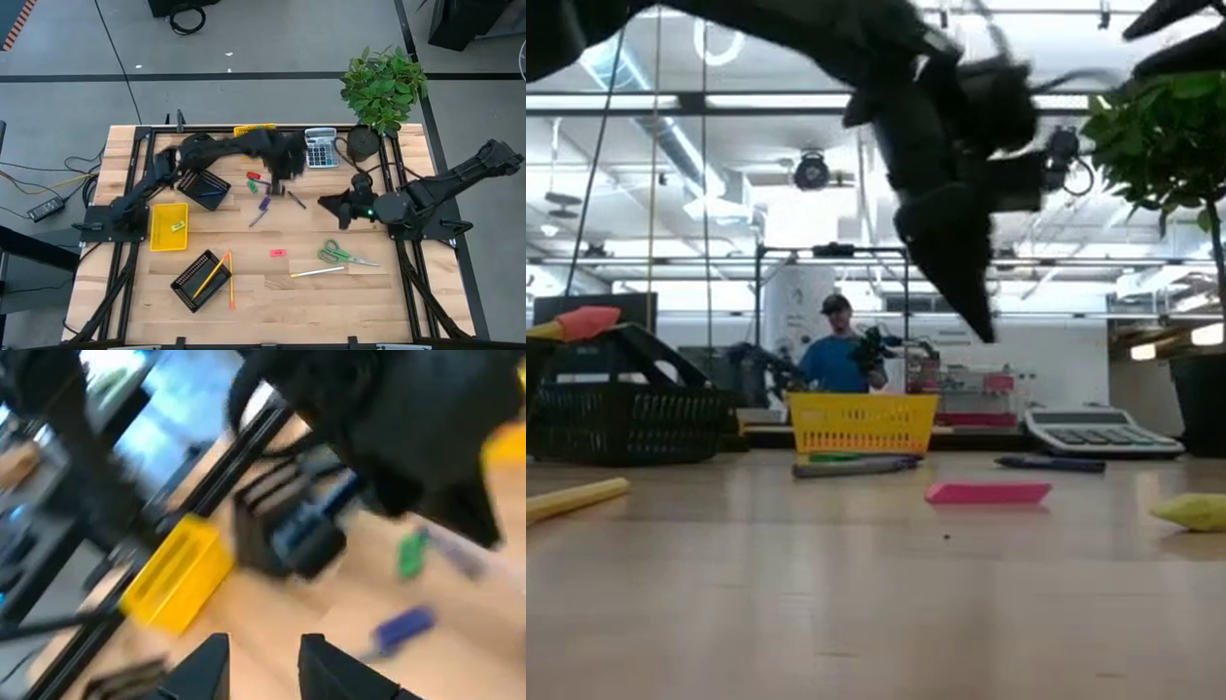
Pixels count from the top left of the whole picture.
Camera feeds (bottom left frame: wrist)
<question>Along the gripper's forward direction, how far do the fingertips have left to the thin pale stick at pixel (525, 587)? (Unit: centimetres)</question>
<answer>20.7 cm.</answer>
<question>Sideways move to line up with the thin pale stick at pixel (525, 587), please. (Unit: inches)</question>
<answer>8.5 in to the right.</answer>
